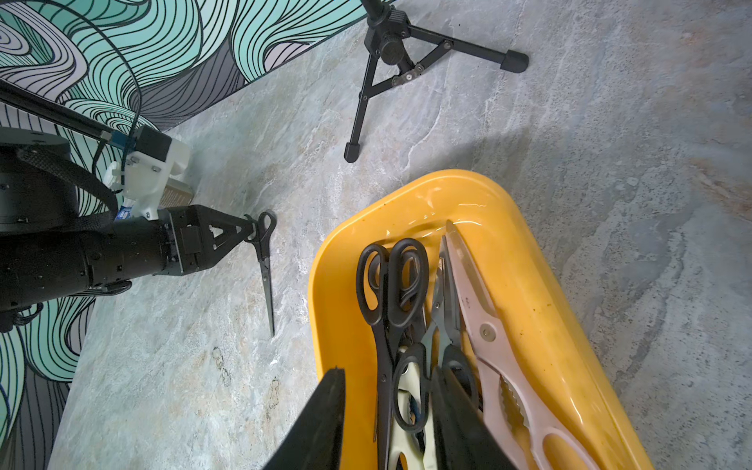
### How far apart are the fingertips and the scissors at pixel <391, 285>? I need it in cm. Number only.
11.8

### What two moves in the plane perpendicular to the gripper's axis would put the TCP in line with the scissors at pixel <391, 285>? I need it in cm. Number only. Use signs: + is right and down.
[0.6, 4.3]

